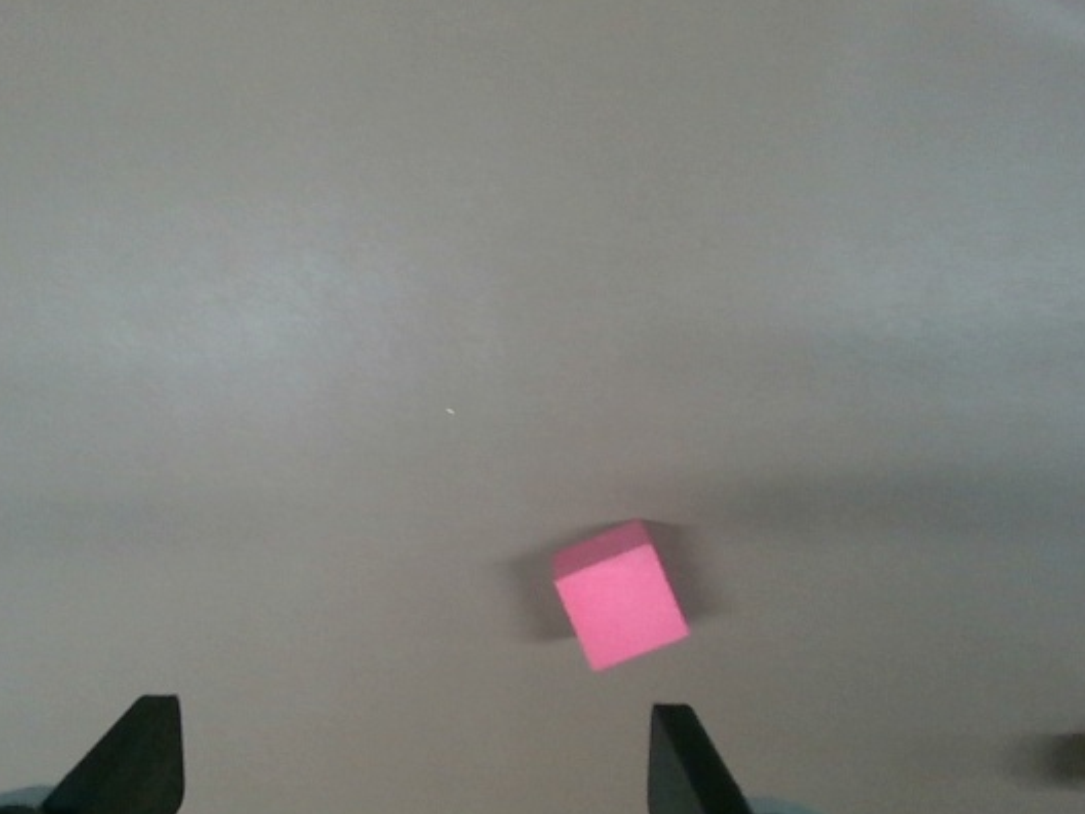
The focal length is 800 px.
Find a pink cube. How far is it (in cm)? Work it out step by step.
Location: (613, 586)
Edges: (570, 616), (665, 576)
Span in the image = sqrt((665 - 570)^2 + (616 - 576)^2) = 103 px
Physical span: about 5.9 cm
Depth = focal length * physical span / span in the image = 800 * 5.9 / 103 = 45.8 cm
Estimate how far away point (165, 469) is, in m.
0.54
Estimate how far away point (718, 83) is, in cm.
46.6
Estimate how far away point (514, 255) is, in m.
0.49
